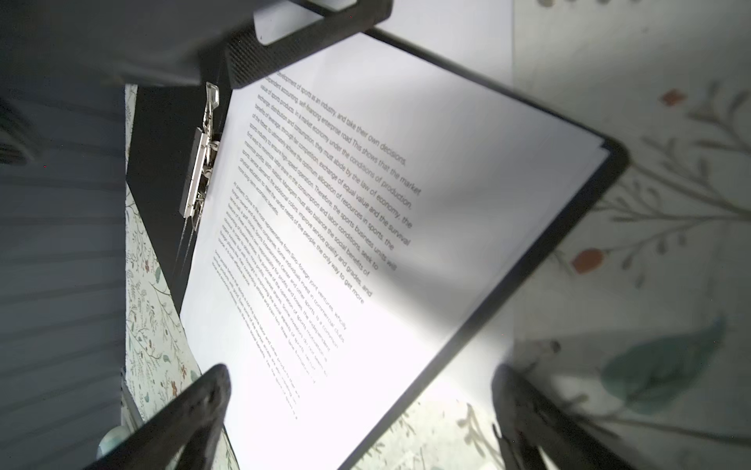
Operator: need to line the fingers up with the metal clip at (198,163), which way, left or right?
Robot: The metal clip at (198,163)? left.
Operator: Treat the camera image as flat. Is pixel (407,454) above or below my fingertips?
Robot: In the camera image, pixel (407,454) is below the fingertips.
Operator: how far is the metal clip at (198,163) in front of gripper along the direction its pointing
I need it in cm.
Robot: 16.8 cm.
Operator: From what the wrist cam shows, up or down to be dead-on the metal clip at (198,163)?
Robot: Needs to go up.
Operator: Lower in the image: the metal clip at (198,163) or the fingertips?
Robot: The fingertips are lower in the image.
